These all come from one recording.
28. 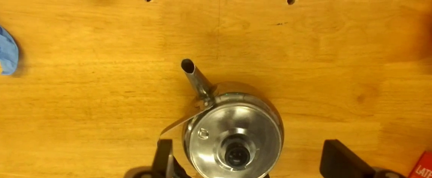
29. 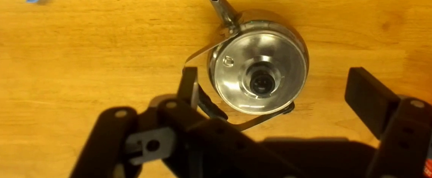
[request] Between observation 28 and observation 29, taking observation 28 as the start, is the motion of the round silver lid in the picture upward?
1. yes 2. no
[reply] 1. yes
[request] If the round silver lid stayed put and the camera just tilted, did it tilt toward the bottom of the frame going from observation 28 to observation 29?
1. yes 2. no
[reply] 1. yes
